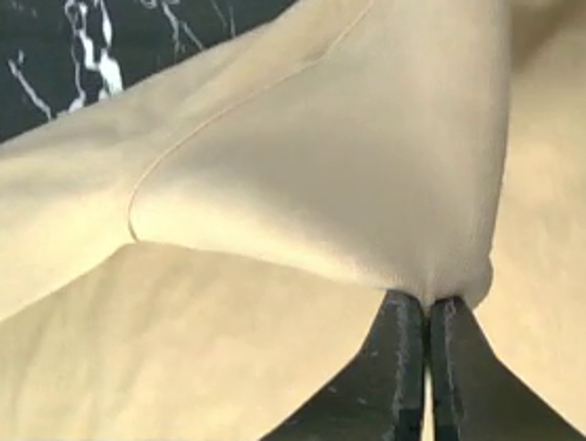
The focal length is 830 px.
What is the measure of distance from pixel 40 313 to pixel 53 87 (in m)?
0.12

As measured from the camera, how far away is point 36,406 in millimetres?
469

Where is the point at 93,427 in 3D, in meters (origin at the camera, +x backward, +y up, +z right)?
(-0.453, -0.107, -0.101)

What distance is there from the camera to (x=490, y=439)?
80 millimetres

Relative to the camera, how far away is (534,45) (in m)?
0.29

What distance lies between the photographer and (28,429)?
1.553 feet

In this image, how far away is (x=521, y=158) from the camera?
30.2 centimetres

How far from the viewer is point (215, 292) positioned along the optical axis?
404mm

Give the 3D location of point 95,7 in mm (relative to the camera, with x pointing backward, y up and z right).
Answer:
(-410, 102, -92)

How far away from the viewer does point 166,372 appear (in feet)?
1.40

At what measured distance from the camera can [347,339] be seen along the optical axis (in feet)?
1.20

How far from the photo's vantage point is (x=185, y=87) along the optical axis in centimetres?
37.4

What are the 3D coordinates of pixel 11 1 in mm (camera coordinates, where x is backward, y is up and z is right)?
(-439, 111, -139)
